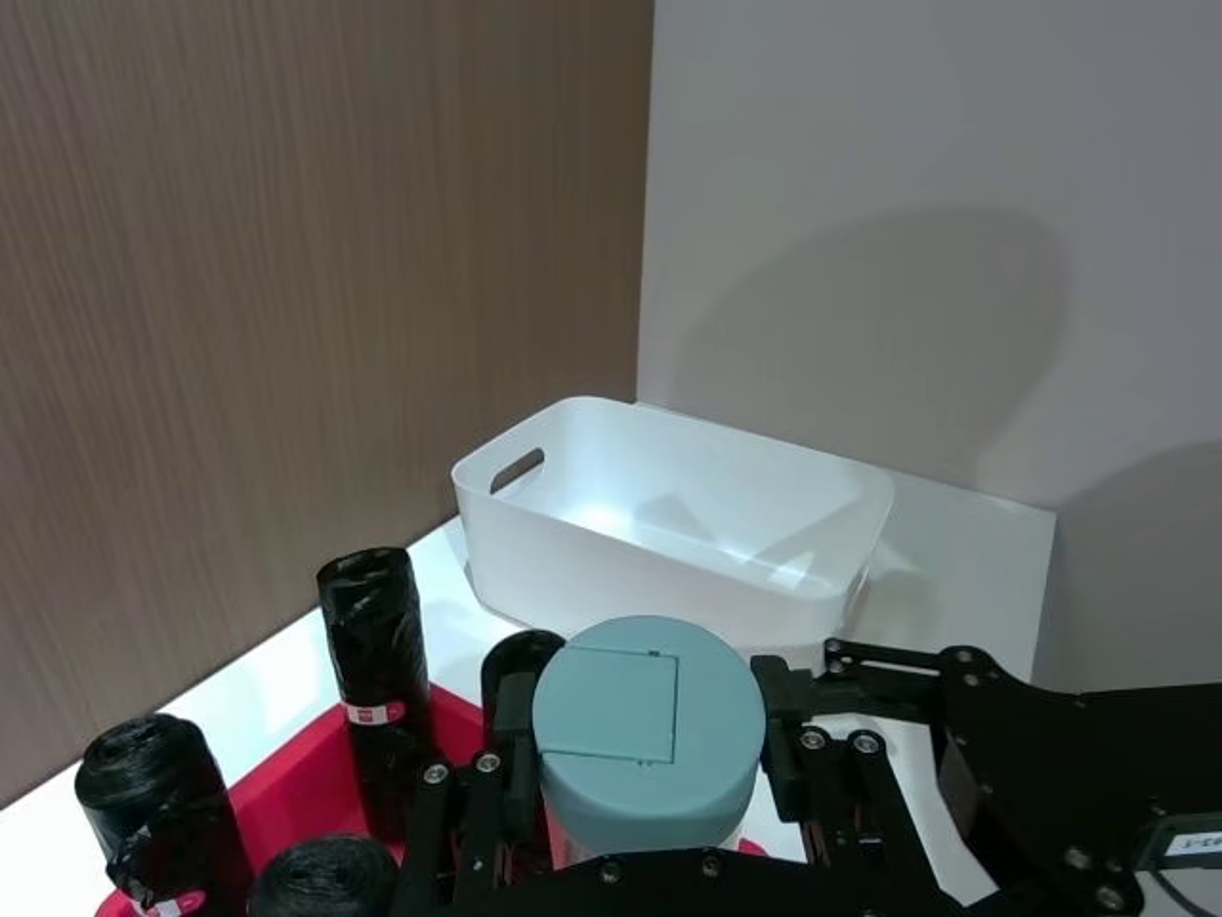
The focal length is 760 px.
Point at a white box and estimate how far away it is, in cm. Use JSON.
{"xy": [669, 526], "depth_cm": 69.5}
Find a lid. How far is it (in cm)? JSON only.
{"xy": [646, 734], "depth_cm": 16.2}
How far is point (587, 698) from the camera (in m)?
0.167
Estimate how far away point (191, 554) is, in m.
0.495
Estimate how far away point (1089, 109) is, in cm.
60.9
